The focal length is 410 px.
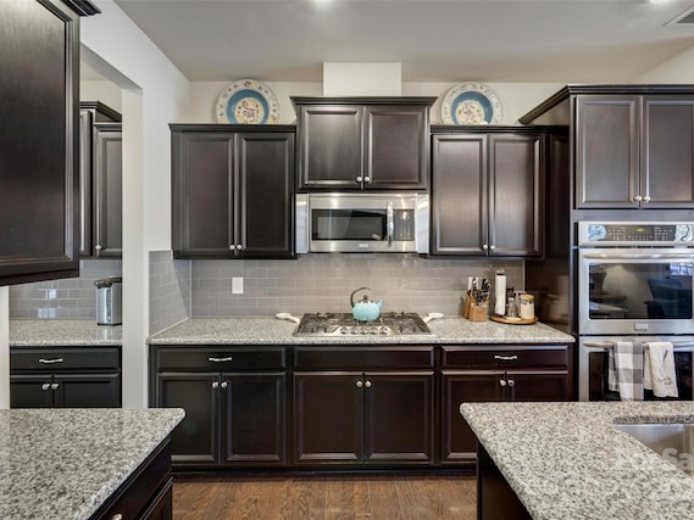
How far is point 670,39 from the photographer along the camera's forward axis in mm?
2650

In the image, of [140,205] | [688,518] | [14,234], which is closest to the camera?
[688,518]

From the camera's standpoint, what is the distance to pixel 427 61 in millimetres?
2951

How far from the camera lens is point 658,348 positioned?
8.14 feet

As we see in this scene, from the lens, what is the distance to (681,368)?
2579 mm

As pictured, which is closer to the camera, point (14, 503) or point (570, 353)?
point (14, 503)

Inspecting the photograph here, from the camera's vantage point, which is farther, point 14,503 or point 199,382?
point 199,382

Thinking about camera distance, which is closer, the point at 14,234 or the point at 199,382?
the point at 14,234

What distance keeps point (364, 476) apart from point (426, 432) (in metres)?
0.50

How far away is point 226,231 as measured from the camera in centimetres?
295

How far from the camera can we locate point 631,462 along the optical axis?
107 cm

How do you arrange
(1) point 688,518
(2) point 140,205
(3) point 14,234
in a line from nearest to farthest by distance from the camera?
1. (1) point 688,518
2. (3) point 14,234
3. (2) point 140,205

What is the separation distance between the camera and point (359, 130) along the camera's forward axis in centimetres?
285

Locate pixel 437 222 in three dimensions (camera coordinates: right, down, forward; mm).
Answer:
(652, -273, 2952)

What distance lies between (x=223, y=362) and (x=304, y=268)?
3.30ft

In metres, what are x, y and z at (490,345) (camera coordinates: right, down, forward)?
(0.93, 0.55, 2.63)

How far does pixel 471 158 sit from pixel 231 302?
2.16 m

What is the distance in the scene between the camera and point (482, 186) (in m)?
2.95

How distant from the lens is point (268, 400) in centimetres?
263

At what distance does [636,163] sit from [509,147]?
78cm

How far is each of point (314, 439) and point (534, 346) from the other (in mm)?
1534

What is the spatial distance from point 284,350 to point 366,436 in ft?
2.51

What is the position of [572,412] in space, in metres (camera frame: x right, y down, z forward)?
(0.78, 0.53, 1.41)
